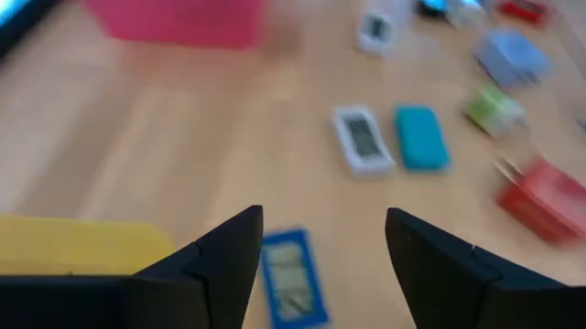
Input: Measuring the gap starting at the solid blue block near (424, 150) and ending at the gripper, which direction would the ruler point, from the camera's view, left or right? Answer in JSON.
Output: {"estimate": "left"}
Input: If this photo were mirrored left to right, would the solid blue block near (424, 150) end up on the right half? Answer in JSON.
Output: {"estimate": "no"}
